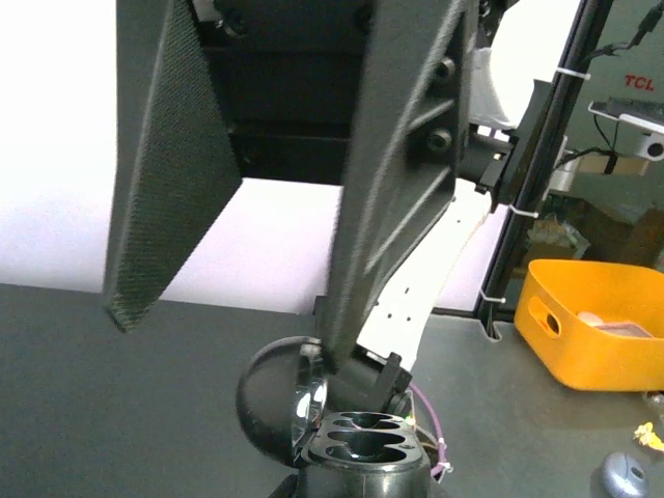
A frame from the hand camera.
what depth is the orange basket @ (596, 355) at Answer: ~0.599 meters
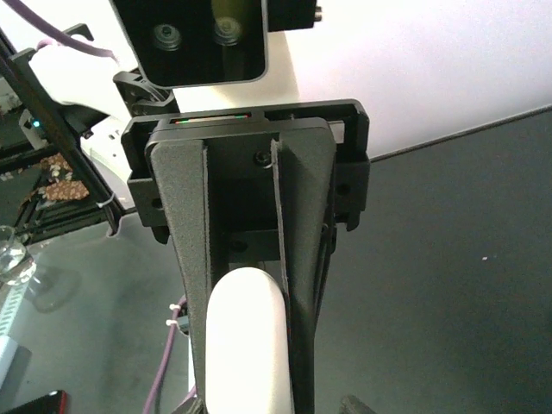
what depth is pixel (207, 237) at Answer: ~0.122 meters
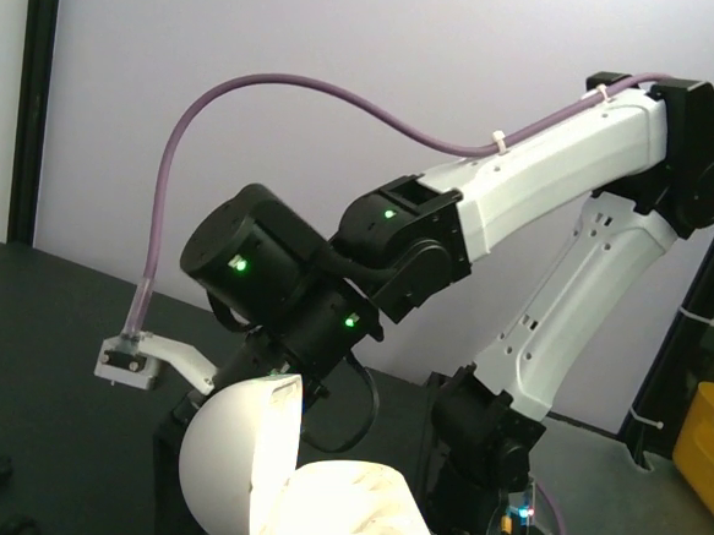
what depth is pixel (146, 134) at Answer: ~0.811 meters
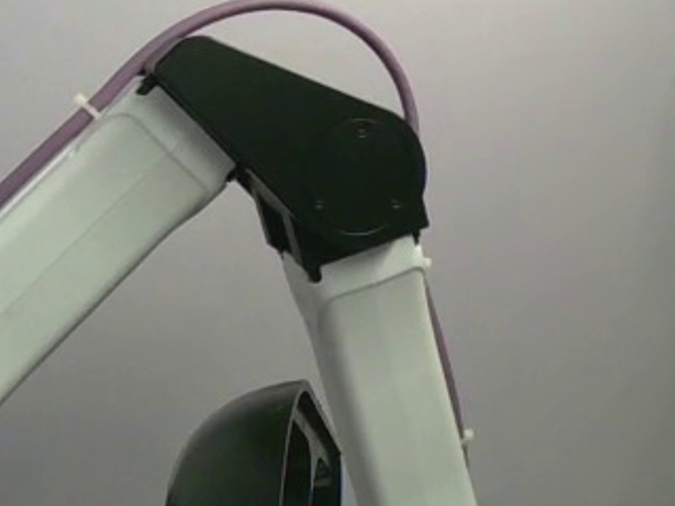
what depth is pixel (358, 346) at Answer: ~0.427 meters
